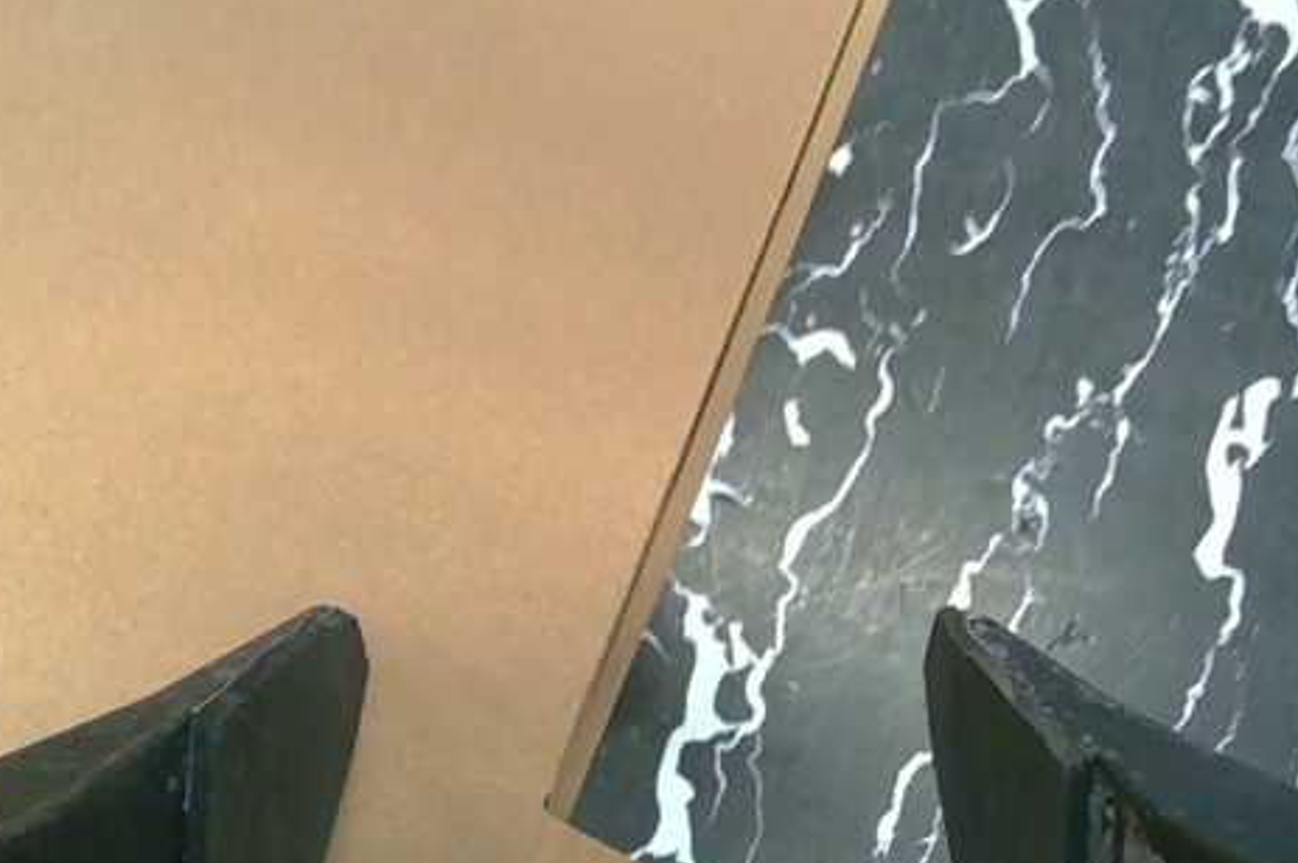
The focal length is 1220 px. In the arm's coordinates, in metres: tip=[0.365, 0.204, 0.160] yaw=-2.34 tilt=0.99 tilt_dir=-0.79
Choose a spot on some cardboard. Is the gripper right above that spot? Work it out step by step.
Cardboard: at (166, 177)
Spot straight below the gripper: (645, 634)
Offset right in the image ≈ -0.071 m
Offset up in the image ≈ 0.069 m
Image right, in the arm's axes = (cos(yaw), sin(yaw)) = (cos(-2.34), sin(-2.34)) = (-0.696, -0.718)
Image up, in the arm's axes = (-sin(yaw), cos(yaw)) = (0.718, -0.696)
Move = offset right * image right + offset up * image up = -0.071 * (-0.696, -0.718) + 0.069 * (0.718, -0.696) = (0.099, 0.003) m
Goal = tip + move = (0.365, 0.204) + (0.099, 0.003) = (0.464, 0.207) m
Distance to move = sqrt(0.099^2 + 0.003^2) = 0.099 m
Lined up (within 0.02 m)? 0.099 >= 0.02, so no
